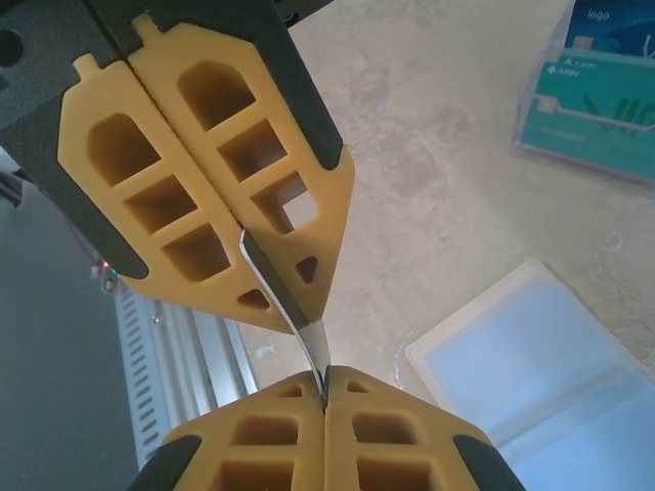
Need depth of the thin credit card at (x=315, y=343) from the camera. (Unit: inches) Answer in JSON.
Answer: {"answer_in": 3.5}
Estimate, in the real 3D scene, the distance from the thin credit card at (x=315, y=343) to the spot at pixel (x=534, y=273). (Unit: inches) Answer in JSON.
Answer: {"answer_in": 8.5}
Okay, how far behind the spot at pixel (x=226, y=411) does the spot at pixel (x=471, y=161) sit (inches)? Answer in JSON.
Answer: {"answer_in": 9.5}
